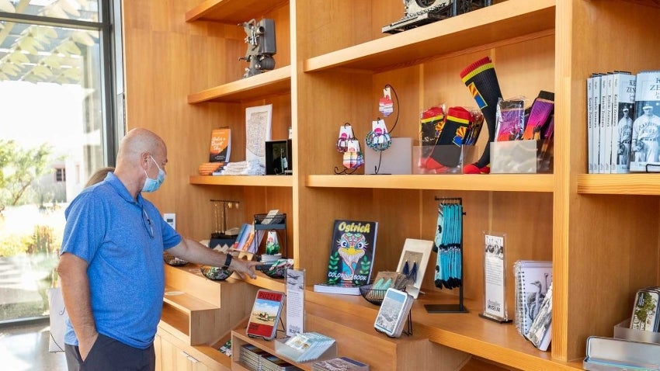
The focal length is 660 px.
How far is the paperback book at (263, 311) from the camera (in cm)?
298.0
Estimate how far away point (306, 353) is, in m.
2.637
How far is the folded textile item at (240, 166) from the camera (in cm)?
403.5
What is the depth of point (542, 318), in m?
2.027
